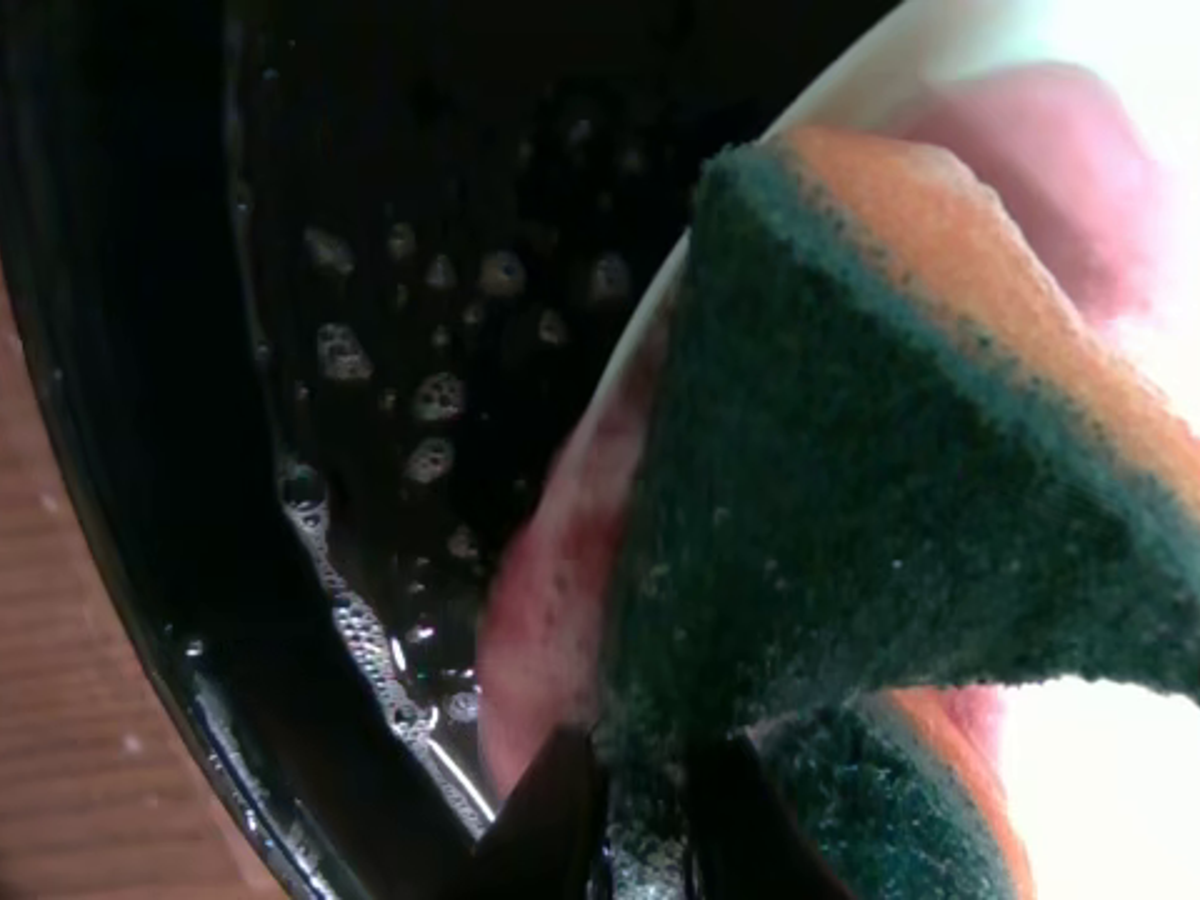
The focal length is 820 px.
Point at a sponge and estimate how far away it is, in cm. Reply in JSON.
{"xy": [933, 511], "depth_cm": 7.5}
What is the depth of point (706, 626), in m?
0.078
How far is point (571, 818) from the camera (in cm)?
6.5
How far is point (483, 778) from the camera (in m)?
0.114
